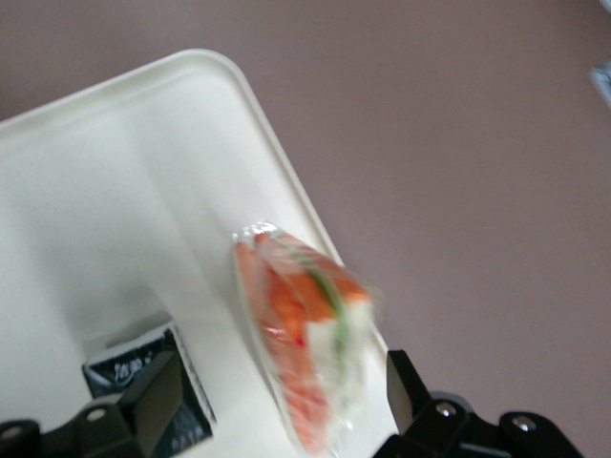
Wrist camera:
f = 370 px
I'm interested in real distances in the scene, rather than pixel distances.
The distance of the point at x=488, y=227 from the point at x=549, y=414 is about 0.157 metres.
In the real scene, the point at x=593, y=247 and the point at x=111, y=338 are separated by 0.384 metres, point to point.
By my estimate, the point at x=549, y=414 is 0.291 metres from the camera.
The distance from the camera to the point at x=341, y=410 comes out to 0.196 metres.
